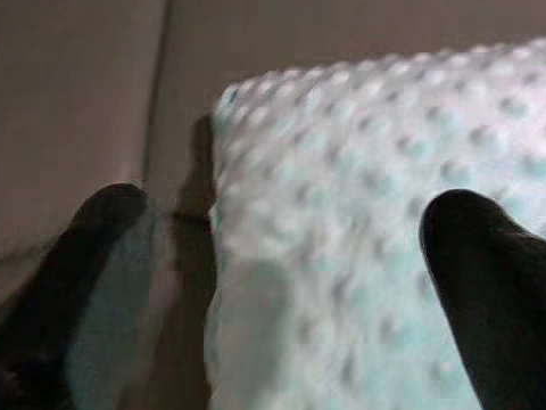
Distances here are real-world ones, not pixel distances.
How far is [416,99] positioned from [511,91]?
45 millimetres

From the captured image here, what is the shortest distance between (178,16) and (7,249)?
9.20 inches

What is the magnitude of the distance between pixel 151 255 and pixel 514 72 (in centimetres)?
21.9

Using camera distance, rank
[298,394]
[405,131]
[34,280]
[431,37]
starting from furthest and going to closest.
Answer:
[431,37]
[405,131]
[298,394]
[34,280]

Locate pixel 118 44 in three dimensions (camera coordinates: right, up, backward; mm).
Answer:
(-131, 136, -387)

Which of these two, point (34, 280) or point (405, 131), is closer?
point (34, 280)

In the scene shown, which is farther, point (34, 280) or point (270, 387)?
point (270, 387)

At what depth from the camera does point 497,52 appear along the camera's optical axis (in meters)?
0.26

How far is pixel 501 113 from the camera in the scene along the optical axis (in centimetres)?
22.4

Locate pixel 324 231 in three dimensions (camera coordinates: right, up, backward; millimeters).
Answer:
(24, -12, -214)

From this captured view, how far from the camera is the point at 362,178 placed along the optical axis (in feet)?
0.73

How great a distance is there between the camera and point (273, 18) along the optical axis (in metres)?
0.38

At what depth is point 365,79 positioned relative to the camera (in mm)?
257

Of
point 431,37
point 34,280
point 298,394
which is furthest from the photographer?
point 431,37

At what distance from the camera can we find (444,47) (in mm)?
338

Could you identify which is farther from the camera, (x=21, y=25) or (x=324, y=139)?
(x=21, y=25)

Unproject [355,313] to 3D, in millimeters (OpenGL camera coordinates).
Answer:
(34, -44, -194)

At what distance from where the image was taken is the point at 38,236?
0.32m

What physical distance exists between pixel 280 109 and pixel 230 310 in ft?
0.38

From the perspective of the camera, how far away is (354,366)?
18.5 centimetres

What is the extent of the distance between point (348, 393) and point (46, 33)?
382 mm

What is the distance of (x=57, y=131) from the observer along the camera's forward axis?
350 mm

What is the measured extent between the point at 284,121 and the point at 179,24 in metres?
0.20
